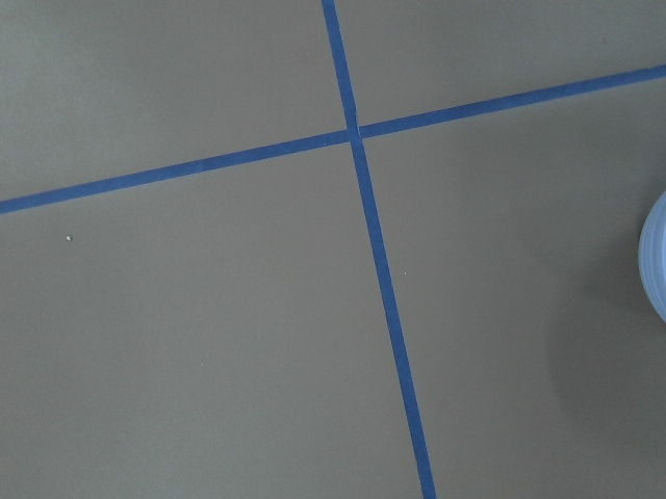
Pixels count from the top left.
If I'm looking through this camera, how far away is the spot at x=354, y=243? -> 37.3 centimeters.
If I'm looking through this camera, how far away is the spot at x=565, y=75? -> 37.3 centimeters.
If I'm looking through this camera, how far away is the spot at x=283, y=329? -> 37.2 centimeters.
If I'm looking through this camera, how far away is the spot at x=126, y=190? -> 37.7 centimeters.
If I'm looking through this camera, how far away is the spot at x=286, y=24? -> 37.8 centimeters.
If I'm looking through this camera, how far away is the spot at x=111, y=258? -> 37.6 centimeters.
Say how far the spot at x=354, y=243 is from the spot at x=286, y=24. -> 18.0 centimeters.
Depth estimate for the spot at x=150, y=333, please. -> 37.4 centimeters.
